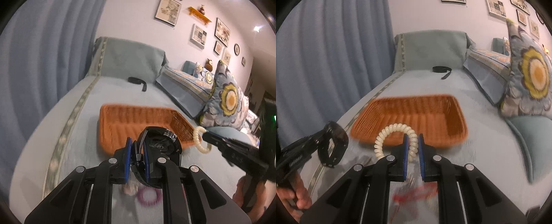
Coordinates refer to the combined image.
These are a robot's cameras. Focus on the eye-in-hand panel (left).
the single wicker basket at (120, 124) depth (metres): 0.348
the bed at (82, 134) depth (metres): 0.279
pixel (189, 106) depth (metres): 0.630
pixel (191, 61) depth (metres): 1.299
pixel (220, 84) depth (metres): 0.405
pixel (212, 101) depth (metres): 0.446
